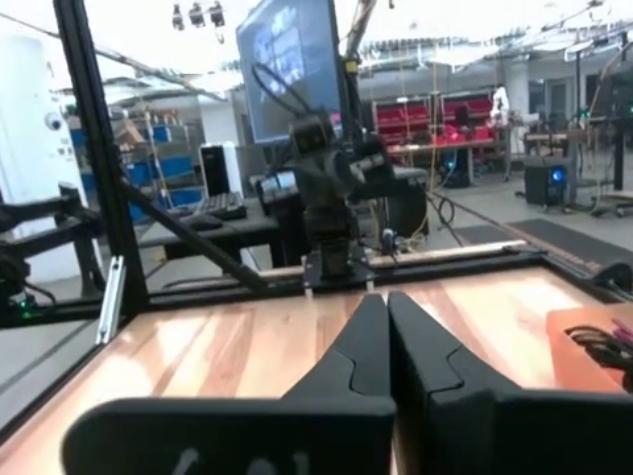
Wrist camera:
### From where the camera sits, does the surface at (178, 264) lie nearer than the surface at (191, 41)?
Yes.

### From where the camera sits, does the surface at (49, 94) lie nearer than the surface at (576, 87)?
Yes.

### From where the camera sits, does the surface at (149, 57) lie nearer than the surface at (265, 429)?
No.

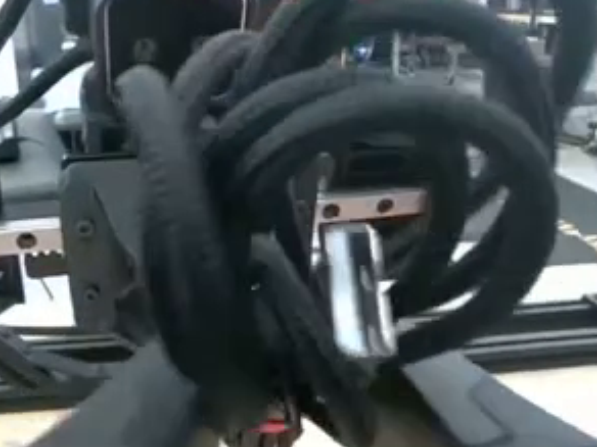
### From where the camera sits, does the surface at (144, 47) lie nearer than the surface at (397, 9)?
No.

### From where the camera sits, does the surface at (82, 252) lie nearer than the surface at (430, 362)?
No.

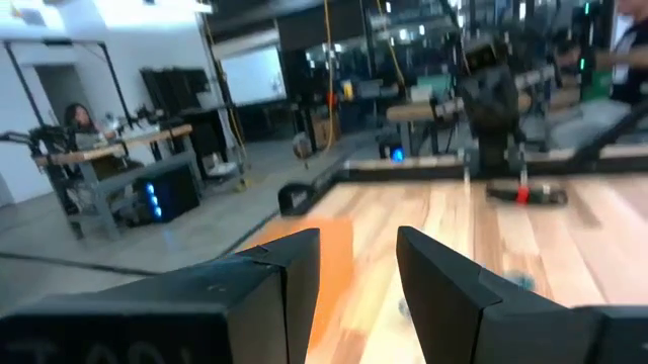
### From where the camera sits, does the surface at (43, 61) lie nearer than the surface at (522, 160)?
No.

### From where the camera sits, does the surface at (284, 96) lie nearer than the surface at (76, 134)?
No.

